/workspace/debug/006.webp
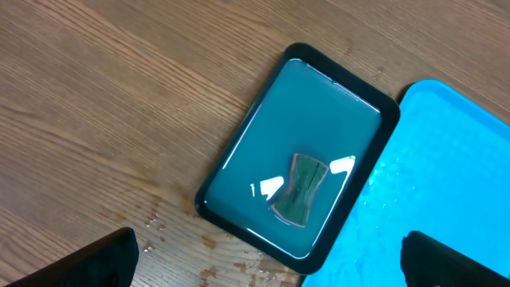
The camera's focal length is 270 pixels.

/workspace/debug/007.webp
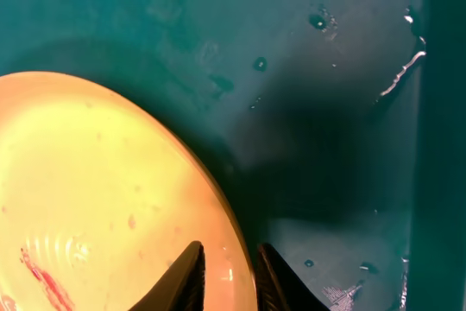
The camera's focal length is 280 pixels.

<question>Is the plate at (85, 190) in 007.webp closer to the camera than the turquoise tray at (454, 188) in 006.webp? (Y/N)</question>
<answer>Y</answer>
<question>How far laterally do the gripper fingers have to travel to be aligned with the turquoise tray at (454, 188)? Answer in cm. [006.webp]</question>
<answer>right 28.8 cm</answer>
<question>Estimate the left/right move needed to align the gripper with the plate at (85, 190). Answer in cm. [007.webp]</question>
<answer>left 6.7 cm</answer>
